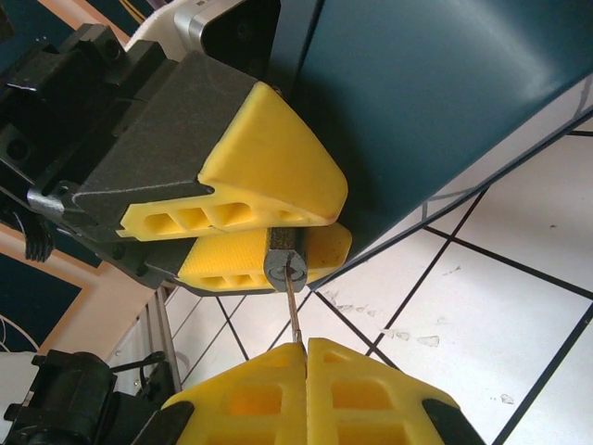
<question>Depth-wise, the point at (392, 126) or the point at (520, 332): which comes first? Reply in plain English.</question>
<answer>That would be the point at (392, 126).</answer>
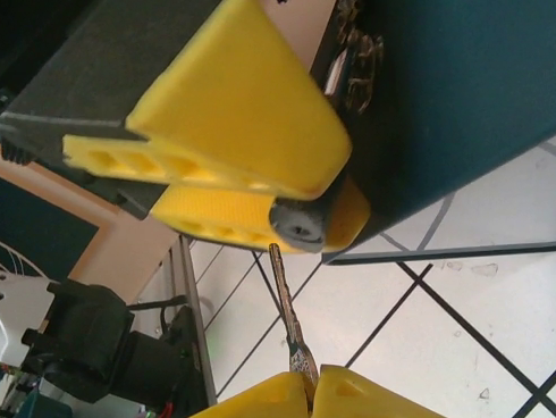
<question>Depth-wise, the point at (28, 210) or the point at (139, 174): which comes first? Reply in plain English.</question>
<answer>That would be the point at (139, 174).</answer>
